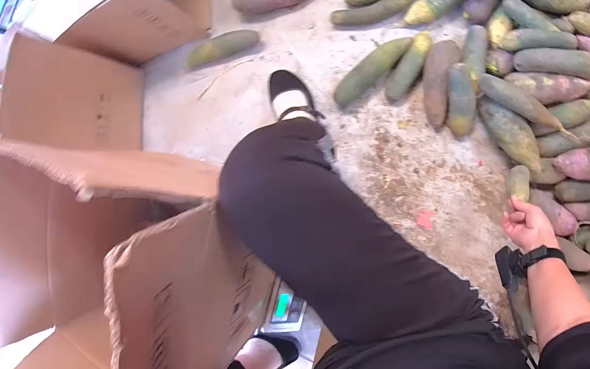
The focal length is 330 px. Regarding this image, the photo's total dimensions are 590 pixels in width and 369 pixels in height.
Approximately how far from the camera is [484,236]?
24.73 inches

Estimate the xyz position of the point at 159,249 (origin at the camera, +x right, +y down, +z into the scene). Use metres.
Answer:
(-0.099, 0.042, 0.217)

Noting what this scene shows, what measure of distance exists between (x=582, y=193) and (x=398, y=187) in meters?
0.417

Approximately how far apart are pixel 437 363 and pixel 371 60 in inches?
22.72

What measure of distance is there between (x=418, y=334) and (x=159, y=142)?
786 millimetres

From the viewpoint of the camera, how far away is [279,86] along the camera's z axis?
717 millimetres

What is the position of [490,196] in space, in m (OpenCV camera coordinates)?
(0.430, 0.017, 0.627)

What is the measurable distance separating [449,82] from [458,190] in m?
0.237

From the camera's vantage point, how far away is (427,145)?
0.662 metres

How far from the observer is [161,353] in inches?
9.84

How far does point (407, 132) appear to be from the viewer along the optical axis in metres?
0.674

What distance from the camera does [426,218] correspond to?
0.663 m

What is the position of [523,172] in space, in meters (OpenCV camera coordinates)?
(0.431, -0.038, 0.514)

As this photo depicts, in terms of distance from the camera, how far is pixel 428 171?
66.1cm

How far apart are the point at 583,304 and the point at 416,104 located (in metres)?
0.528

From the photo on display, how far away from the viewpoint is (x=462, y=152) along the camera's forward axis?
25.25 inches

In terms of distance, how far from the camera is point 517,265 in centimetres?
38.0
